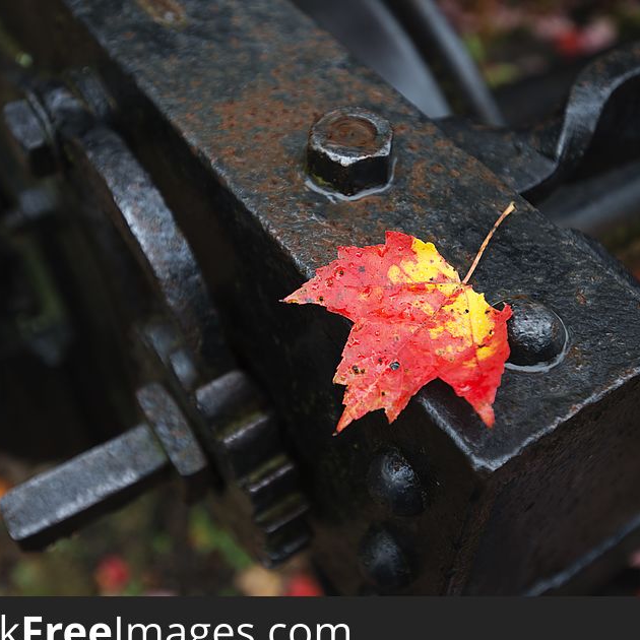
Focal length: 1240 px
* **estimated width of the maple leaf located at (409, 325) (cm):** 7.2
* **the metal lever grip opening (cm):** 2.5
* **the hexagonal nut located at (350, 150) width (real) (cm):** 3.2
